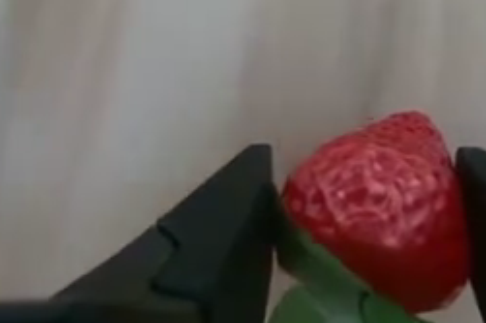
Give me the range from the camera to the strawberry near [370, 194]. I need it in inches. 3.5 inches
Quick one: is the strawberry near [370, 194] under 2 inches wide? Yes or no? yes
